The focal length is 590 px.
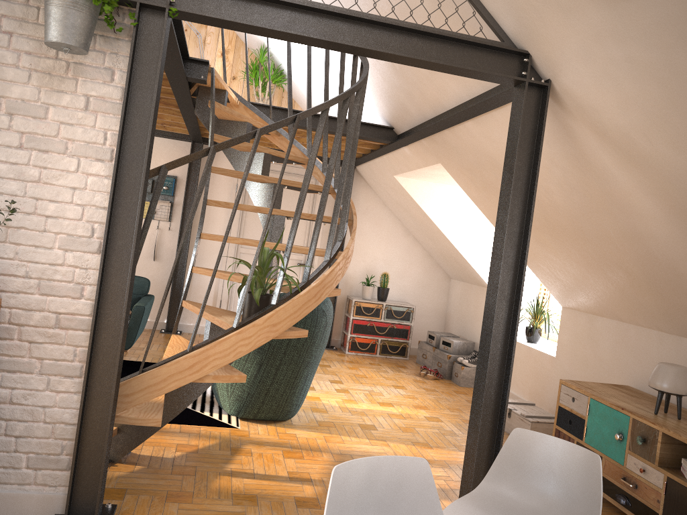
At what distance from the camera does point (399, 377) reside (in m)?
6.50

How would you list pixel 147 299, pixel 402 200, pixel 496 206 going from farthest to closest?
pixel 402 200
pixel 147 299
pixel 496 206

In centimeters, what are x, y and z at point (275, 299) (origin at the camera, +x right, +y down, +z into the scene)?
(-37, 36, 323)

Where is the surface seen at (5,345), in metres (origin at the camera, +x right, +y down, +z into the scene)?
(-1.51, 0.51, 2.65)

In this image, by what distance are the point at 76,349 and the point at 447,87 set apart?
2.77 m

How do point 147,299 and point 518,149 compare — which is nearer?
point 518,149

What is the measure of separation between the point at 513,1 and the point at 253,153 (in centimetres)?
147

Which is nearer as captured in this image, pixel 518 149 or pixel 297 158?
pixel 518 149

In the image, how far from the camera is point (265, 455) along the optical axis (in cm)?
376

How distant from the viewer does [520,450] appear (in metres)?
2.04

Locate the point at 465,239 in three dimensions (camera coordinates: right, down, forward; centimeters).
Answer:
(140, 9, 678)

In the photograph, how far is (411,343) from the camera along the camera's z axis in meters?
8.00

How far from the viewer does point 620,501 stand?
3.49 meters

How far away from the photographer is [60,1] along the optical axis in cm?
242

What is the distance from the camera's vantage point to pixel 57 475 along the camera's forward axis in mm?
2707

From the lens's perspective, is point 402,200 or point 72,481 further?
point 402,200

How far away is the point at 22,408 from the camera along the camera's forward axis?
2.67m

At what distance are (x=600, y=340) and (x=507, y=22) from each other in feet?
9.73

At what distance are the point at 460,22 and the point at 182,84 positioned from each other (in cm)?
199

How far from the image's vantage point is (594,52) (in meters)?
2.66

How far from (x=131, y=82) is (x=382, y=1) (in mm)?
1856

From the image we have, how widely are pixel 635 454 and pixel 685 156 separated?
1.83 meters

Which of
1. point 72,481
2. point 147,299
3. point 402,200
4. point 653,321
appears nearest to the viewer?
point 72,481
